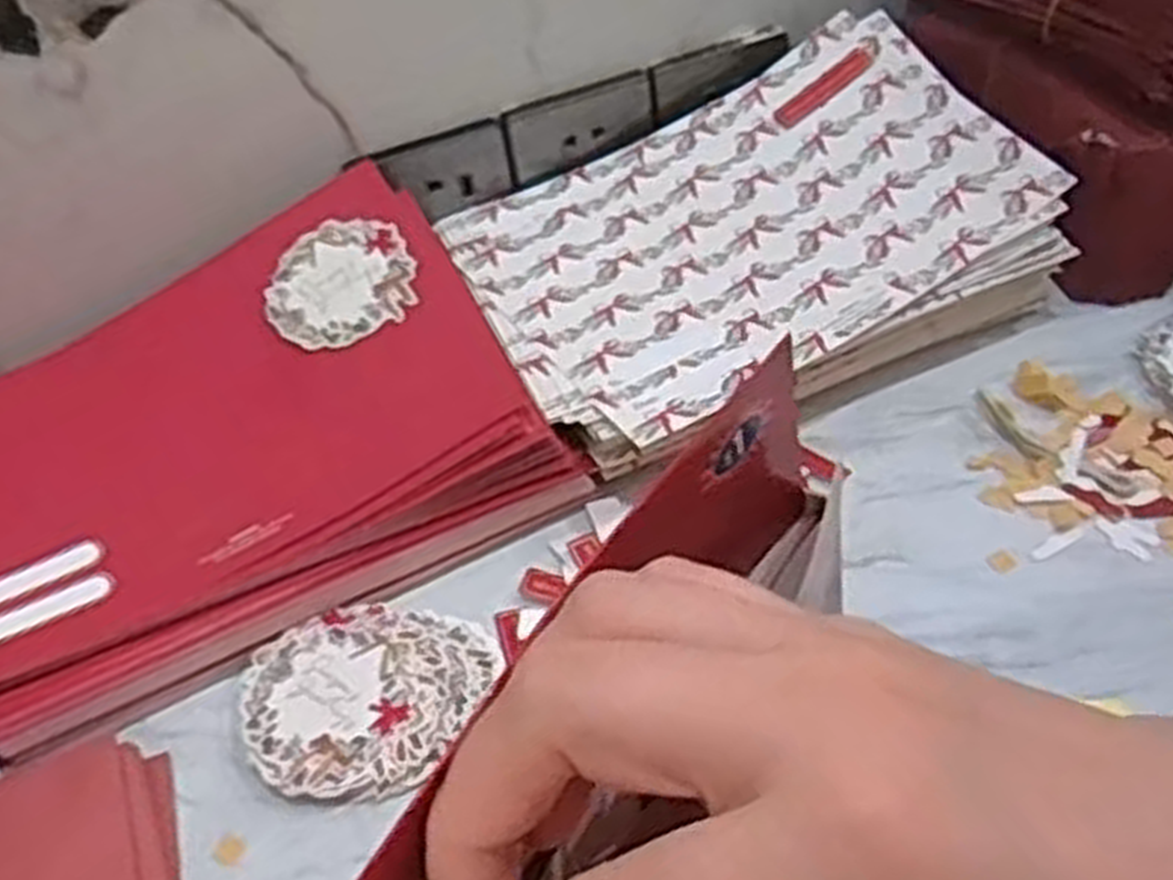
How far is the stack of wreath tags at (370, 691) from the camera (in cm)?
48.6
